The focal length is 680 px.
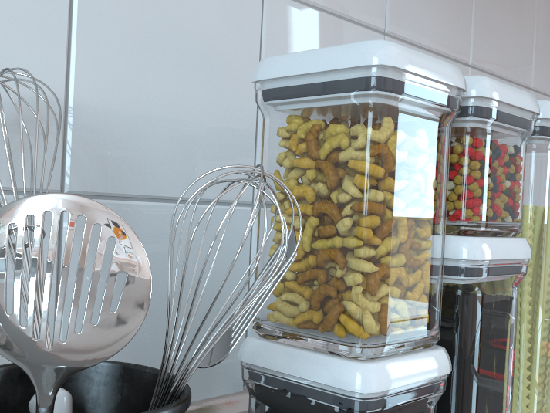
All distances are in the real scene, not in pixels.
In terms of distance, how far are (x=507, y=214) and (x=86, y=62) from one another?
299mm

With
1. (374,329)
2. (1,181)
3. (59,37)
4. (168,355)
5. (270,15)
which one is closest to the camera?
(168,355)

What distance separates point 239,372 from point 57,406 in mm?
309

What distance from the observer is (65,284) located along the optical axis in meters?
0.20

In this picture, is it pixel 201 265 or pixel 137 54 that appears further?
pixel 201 265

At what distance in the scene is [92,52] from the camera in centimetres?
46

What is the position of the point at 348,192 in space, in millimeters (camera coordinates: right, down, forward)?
(37, -7, 358)

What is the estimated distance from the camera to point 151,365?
510 millimetres

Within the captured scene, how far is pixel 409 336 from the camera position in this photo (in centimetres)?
38

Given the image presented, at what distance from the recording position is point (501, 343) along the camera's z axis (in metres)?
0.46

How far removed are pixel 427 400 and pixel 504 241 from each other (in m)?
0.12

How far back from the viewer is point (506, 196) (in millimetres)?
462

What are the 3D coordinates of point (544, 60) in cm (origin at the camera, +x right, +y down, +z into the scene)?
(39, -21, 104)

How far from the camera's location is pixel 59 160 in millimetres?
446

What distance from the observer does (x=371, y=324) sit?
1.16 feet

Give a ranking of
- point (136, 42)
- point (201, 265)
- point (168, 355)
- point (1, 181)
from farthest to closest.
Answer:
point (201, 265), point (136, 42), point (1, 181), point (168, 355)

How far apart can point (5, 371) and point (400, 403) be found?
202 mm

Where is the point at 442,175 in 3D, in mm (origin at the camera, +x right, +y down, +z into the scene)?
(94, -17, 399)

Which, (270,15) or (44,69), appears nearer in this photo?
(44,69)

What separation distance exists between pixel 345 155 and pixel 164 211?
0.65ft

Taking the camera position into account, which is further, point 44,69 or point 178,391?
point 44,69

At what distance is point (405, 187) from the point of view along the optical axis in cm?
37

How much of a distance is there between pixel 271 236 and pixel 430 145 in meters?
0.10
